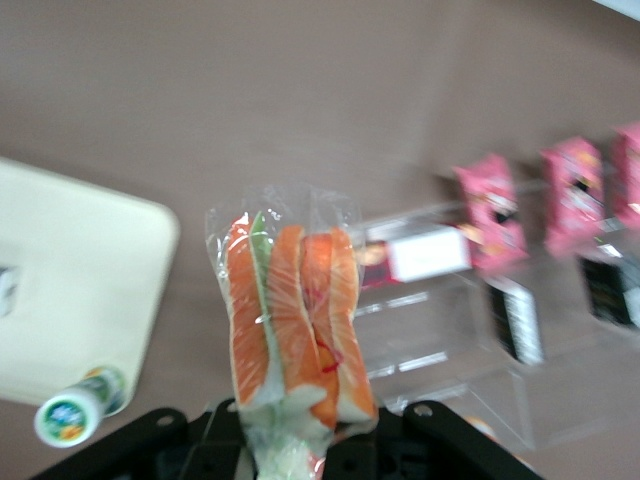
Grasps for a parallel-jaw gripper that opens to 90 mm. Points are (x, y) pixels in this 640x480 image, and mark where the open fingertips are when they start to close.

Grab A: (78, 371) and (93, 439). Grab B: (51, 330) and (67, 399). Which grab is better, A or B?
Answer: A

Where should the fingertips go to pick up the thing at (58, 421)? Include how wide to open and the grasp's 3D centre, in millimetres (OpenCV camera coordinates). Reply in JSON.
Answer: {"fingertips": [[55, 382], [106, 432]], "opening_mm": 78, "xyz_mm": [-269, 185, 421]}

